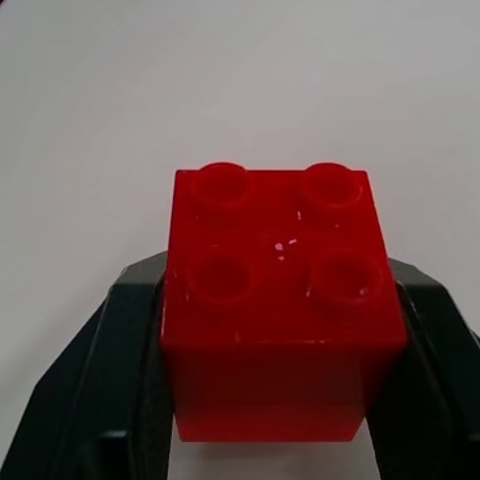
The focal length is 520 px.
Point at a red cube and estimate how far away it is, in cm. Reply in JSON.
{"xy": [278, 299], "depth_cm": 6.9}
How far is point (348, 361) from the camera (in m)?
0.068
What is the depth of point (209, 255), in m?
0.071
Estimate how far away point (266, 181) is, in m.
0.083
